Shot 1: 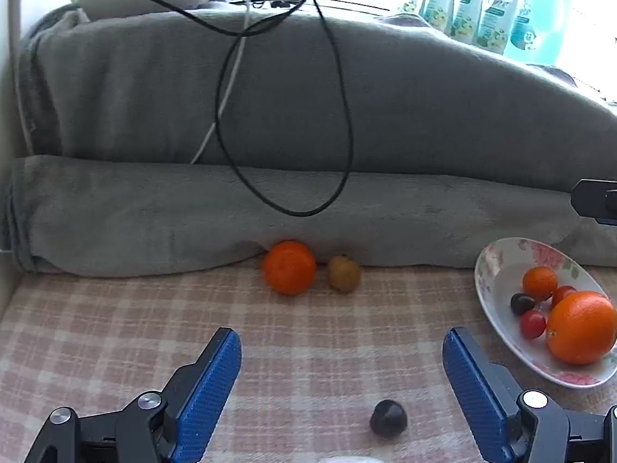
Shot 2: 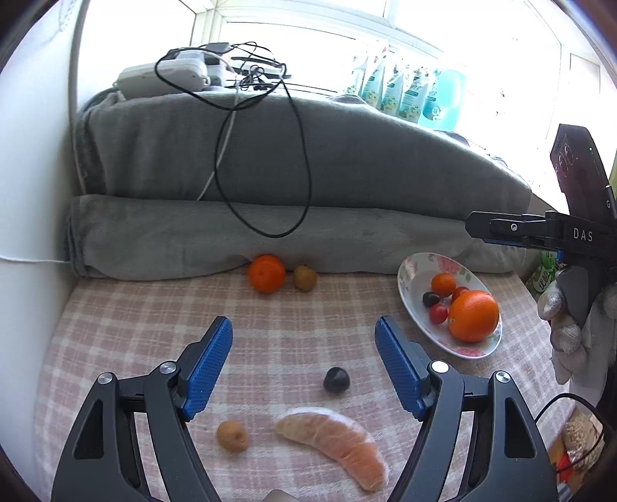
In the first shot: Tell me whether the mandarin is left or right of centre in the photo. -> right
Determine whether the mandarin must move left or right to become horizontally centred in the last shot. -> left
